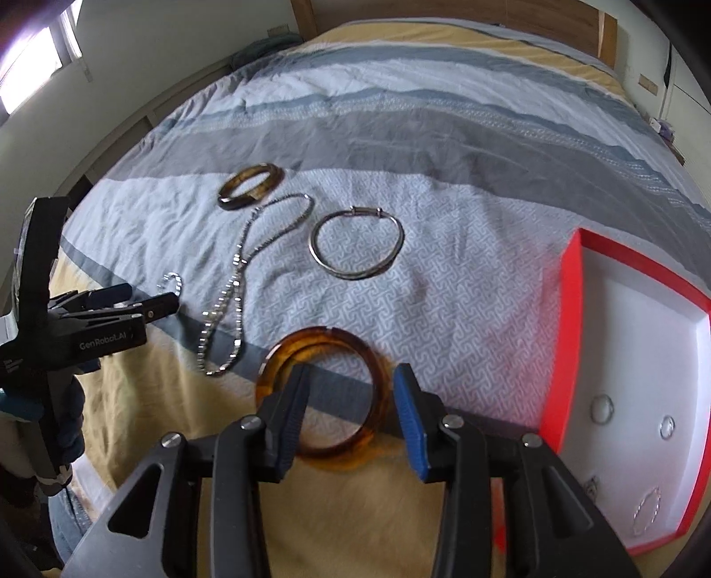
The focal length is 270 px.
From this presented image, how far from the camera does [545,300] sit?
5.93 inches

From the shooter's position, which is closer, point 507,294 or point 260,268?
point 507,294

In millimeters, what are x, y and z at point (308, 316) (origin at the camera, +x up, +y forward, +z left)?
(-11, 173, 28)

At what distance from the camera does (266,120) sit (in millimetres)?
376

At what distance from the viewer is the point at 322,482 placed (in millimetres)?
119

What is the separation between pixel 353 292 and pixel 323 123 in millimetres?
278

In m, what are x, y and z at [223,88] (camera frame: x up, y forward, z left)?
(0.697, 0.623, 0.424)

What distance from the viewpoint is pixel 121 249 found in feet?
0.87

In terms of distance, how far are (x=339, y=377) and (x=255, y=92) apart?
714 mm

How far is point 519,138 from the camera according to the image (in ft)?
0.80

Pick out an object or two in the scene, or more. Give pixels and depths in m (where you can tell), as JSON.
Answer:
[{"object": "wooden headboard", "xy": [555, 17]}, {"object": "amber bangle", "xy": [329, 339]}, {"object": "red box", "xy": [573, 311], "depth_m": 0.118}, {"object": "necklace", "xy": [240, 266]}]

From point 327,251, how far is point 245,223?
0.09 metres

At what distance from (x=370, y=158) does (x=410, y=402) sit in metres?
0.24

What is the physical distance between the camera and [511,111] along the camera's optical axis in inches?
11.44

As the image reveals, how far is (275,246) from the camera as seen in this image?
0.679ft

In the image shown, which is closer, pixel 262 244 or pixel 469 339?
pixel 469 339

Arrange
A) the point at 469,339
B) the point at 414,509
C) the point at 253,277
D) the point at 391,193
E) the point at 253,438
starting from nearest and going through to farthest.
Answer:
1. the point at 253,438
2. the point at 414,509
3. the point at 469,339
4. the point at 253,277
5. the point at 391,193

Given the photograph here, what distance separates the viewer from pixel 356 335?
0.16 meters
